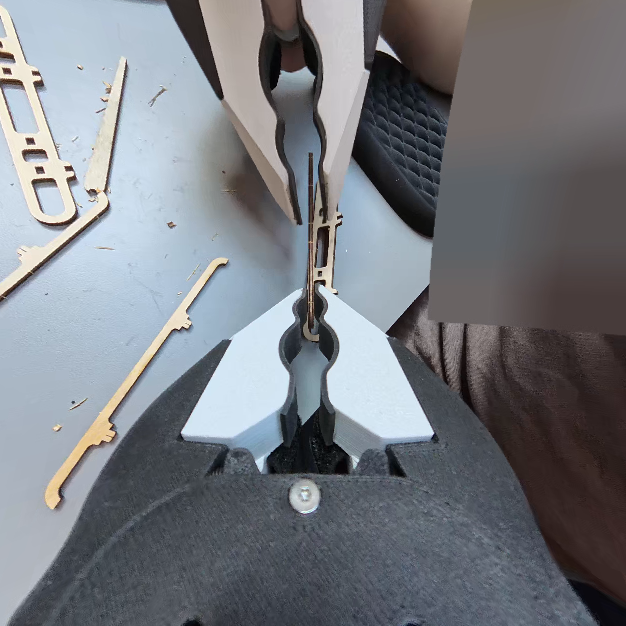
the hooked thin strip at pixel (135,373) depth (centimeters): 12.2
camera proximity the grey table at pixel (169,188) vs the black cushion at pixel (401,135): grey table
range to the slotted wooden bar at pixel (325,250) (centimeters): 17.4
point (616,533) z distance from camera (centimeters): 12.7
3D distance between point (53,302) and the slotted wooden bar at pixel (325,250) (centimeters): 14.2
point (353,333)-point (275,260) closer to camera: point (353,333)
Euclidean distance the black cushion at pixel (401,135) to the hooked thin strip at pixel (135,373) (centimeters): 26.7
